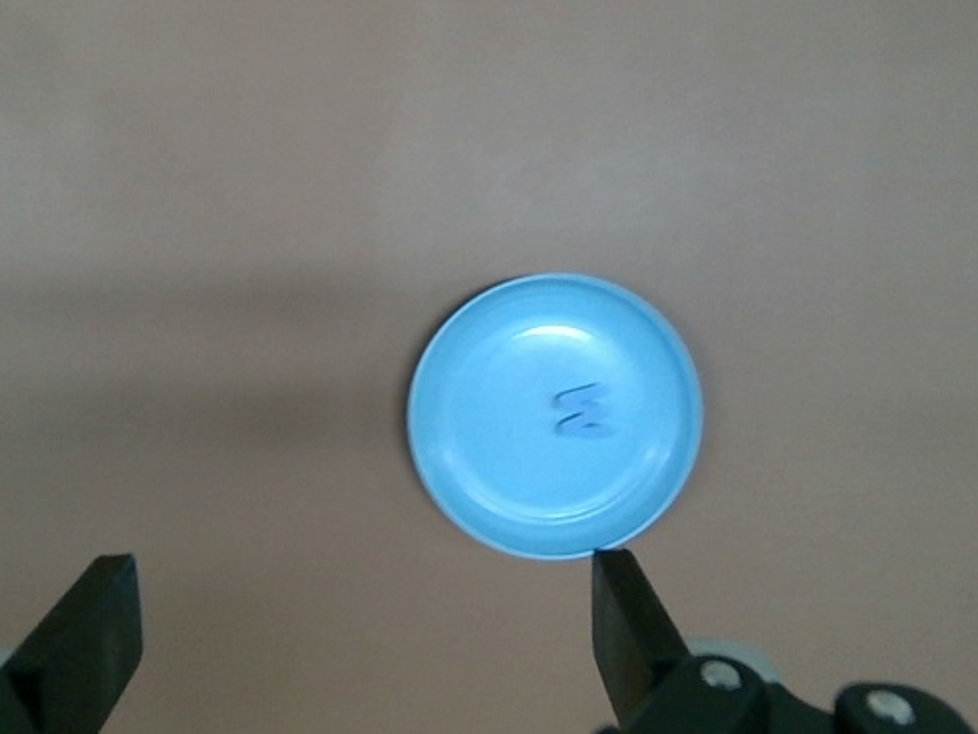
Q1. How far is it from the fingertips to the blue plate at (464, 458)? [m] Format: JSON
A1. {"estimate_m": 0.385}

